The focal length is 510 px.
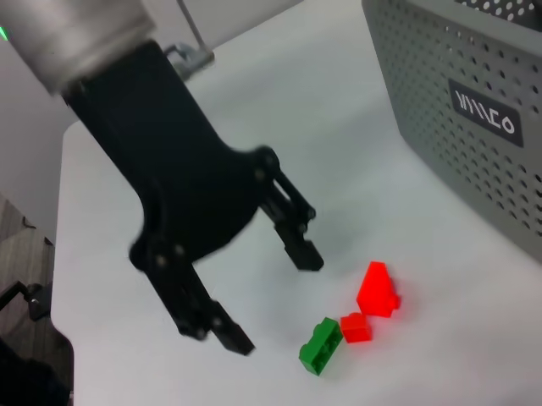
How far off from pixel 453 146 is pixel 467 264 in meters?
0.073

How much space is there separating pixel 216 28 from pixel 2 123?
0.330 meters

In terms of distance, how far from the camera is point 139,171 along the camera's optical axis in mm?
220

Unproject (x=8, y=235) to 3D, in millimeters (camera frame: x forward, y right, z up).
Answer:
(2069, -1068, -121)

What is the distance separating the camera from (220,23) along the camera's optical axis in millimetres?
733

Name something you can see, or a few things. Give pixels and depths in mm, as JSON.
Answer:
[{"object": "larger red block", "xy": [377, 290], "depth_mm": 312}, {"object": "green block", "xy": [321, 345], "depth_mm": 301}, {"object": "small red block", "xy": [356, 326], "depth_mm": 301}]

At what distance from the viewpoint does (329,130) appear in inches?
18.72

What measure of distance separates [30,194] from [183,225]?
2.164ft

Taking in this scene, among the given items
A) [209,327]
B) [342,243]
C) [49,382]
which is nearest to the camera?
[209,327]

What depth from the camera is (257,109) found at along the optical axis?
557 mm

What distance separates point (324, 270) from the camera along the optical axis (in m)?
0.359

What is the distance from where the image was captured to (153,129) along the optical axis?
220 mm

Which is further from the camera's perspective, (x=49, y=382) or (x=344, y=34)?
(x=49, y=382)

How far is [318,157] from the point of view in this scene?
17.88 inches

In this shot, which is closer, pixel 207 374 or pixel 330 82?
pixel 207 374

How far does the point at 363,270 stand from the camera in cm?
34.6

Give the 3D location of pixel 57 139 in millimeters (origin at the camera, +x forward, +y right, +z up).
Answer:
(760, -322, 98)

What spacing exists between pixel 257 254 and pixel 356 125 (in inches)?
6.15
